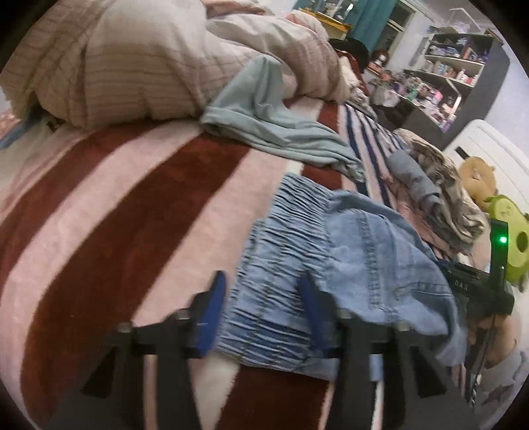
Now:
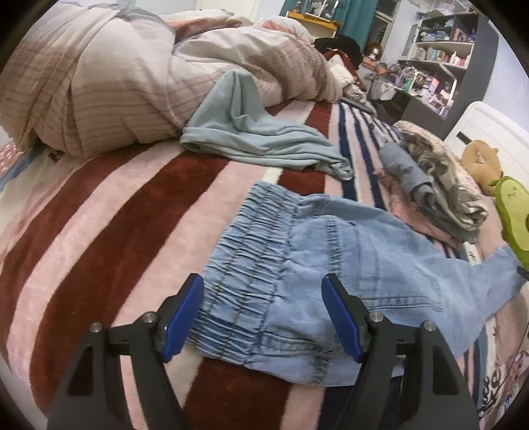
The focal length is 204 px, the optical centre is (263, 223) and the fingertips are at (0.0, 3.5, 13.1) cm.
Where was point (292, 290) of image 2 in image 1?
[336, 288]
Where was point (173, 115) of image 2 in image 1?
[198, 91]
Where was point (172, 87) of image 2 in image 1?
[203, 61]
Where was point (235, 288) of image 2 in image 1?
[285, 289]
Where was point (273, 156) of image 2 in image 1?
[295, 150]
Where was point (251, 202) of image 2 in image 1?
[284, 193]
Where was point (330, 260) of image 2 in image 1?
[365, 253]
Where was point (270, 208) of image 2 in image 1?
[303, 201]
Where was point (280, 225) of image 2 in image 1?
[315, 220]
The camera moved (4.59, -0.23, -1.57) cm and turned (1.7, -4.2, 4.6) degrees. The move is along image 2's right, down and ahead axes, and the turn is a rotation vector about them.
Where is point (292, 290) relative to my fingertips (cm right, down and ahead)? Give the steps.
Match in image 1: (336, 288)
Lens distortion: too large to triangulate
Estimated depth ≈ 14.3 cm
Right of the camera ≈ 2.2 cm
Down from the camera ≈ 4.9 cm
Offset = (right, down, depth) − fingertips = (2.2, 4.9, 14.3) − (0.0, 3.5, 13.1) = (2.2, 1.4, 1.2) cm
Between the fingers? maybe
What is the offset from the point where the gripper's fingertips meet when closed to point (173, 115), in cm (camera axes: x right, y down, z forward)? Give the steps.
Match in image 1: (198, 91)
Lens distortion: too large to triangulate
Estimated depth ≈ 23.1 cm
Right of the camera ≈ -12.4 cm
Down from the camera ≈ -14.8 cm
Offset = (right, down, depth) − fingertips = (-12.4, -14.8, 23.1) − (0.0, 3.5, 13.1) = (-12.4, -18.3, 10.0) cm
Between the fingers? no
